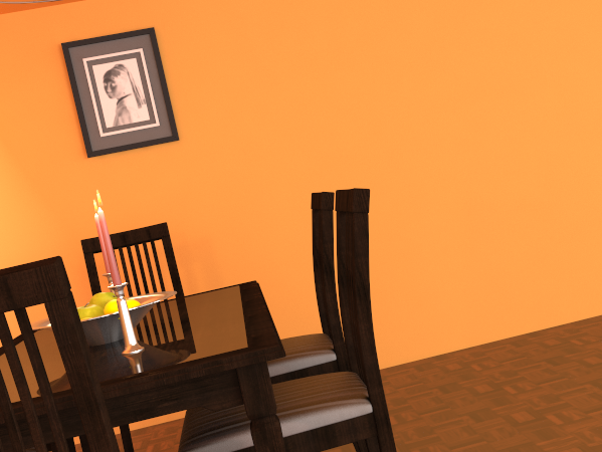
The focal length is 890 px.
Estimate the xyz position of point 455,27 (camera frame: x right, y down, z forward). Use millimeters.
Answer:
(655, -841, 3742)

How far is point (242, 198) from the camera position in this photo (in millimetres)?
3688

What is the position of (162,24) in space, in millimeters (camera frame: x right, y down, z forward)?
(-550, -805, 3645)

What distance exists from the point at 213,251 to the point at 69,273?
0.57 metres

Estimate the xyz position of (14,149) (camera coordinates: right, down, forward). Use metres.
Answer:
(-1.11, -0.30, 3.61)

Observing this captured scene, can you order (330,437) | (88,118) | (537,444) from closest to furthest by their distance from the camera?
(330,437) < (537,444) < (88,118)

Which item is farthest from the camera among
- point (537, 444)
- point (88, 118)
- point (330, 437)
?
point (88, 118)

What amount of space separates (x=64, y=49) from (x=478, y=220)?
1813 mm

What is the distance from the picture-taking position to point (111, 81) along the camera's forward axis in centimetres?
362

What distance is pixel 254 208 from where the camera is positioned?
145 inches

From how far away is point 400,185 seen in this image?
12.3 feet

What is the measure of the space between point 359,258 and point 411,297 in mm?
2109

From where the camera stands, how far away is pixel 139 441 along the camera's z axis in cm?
347

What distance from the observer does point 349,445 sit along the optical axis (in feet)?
9.14

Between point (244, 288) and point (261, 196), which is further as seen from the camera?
point (261, 196)

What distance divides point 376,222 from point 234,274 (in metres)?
0.63

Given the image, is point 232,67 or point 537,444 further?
point 232,67

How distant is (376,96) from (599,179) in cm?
105

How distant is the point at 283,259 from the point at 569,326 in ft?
4.12

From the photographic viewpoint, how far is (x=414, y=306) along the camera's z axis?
3759 millimetres

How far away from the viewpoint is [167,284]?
367 centimetres

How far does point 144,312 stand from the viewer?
1.99 metres

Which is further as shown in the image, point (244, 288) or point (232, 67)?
point (232, 67)
